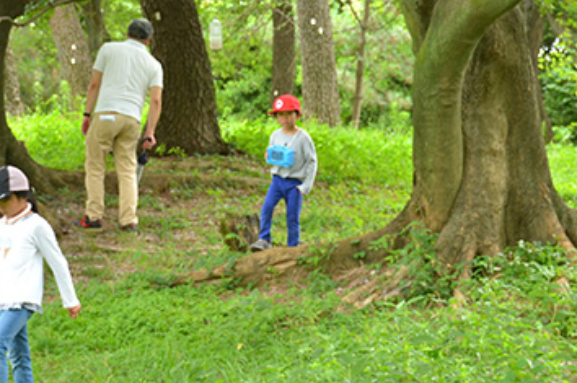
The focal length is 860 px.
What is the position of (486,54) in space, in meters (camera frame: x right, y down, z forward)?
(1.61, -1.11, 6.87)

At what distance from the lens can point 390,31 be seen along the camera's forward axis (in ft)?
84.3

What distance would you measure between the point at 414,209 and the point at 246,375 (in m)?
2.58

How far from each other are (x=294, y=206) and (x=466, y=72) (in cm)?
210

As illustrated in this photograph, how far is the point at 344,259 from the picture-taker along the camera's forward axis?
7119mm

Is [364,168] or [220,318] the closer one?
[220,318]

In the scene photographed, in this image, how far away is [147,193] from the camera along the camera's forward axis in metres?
10.6

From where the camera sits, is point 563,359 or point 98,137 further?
point 98,137

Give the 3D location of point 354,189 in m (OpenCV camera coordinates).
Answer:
(0.90, -0.02, 11.76)

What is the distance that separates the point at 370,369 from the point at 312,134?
1020 cm

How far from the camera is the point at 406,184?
1240cm

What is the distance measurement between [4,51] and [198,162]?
3.23 metres

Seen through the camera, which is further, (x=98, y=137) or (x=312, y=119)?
(x=312, y=119)

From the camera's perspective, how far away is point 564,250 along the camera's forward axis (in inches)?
257

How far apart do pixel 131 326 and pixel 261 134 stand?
805 centimetres

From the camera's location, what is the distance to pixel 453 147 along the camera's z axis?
6636 millimetres

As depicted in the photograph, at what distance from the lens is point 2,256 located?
485 centimetres

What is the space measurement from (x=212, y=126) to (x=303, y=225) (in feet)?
12.4

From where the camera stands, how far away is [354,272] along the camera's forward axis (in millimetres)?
6914

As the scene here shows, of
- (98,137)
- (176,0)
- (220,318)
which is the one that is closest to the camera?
(220,318)

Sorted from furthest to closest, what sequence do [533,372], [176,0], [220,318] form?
[176,0], [220,318], [533,372]

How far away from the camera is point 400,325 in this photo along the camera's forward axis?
5303 mm

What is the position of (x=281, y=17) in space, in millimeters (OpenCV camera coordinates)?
(-160, -3805, 18719)
